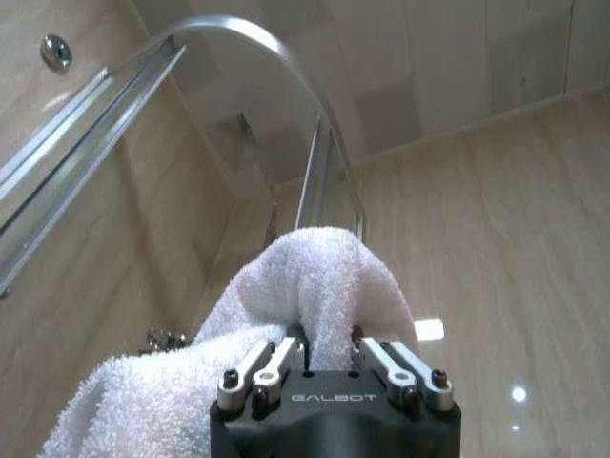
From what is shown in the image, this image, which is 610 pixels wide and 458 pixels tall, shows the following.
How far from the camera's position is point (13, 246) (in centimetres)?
57.0

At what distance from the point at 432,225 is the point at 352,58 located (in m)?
0.589

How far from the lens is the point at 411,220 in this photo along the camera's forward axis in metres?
1.204

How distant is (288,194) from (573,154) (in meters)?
1.149

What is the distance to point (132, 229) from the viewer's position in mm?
1195

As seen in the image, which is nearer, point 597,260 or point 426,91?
point 597,260

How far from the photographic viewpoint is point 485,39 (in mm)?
1137

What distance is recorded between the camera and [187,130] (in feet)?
4.918

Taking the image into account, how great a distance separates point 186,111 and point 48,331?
0.904 m

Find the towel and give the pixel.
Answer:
(325, 276)

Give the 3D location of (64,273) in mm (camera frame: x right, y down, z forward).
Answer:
(-778, 93, 980)

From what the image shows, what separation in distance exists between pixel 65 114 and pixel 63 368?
0.598 meters

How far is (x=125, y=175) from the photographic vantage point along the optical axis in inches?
47.12

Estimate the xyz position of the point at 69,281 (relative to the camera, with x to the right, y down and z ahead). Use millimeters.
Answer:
(-769, 114, 988)

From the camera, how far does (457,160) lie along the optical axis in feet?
4.144

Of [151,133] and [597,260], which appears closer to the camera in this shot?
[597,260]

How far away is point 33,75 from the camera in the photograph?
95.2 cm

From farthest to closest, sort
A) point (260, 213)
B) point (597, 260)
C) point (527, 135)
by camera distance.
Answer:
1. point (260, 213)
2. point (527, 135)
3. point (597, 260)
